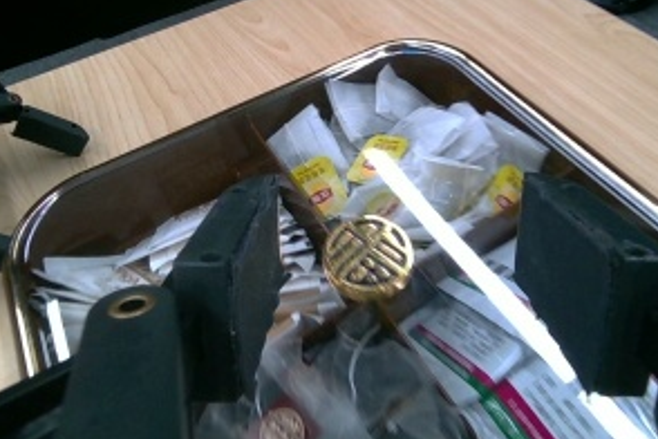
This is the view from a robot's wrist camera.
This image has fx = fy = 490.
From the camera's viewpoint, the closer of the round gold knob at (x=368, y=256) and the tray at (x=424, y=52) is the round gold knob.
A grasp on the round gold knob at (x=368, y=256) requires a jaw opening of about 33 millimeters.
